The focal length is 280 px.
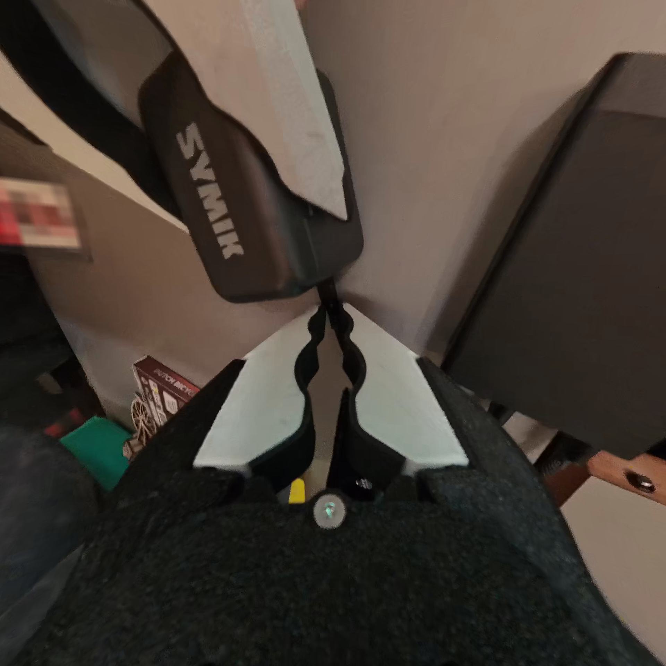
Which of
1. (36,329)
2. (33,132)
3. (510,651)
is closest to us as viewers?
(510,651)

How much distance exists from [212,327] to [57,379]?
2.642 feet

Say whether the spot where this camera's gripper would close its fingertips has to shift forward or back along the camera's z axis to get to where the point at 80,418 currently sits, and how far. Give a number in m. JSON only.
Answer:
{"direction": "forward", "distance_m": 0.841}

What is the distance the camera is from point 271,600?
0.041 meters

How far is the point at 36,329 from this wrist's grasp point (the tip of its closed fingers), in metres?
0.465

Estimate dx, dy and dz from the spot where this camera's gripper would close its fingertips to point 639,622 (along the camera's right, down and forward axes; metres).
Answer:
(0.173, 0.177, 0.005)

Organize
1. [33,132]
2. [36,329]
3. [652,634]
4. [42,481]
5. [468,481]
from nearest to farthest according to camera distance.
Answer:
[468,481], [33,132], [652,634], [42,481], [36,329]

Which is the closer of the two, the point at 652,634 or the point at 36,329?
the point at 652,634

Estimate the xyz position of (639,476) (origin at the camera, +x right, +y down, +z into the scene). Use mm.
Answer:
(142, 67, 130)

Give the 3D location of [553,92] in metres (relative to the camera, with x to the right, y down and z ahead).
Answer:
(0.067, -0.074, 0.085)

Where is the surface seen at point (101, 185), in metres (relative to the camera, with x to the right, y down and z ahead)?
(-0.180, -0.114, 0.217)

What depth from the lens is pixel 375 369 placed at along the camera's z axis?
0.296ft

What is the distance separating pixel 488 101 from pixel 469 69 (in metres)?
0.012

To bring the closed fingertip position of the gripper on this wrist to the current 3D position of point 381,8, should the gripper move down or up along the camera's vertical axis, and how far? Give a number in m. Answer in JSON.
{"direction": "up", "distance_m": 0.096}

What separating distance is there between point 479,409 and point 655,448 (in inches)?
5.51

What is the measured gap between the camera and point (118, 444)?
1.503ft

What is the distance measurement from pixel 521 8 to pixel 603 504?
202mm

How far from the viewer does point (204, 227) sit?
9.8 cm

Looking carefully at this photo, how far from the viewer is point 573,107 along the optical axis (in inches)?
3.34

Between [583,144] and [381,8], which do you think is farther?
[381,8]

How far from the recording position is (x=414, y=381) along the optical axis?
0.085 metres

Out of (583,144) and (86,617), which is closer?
(86,617)

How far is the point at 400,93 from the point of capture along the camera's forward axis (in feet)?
0.339

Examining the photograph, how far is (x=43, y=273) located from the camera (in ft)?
1.170

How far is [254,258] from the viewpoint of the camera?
93 mm

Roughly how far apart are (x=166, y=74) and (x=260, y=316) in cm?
13.4

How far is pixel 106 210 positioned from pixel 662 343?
332 mm
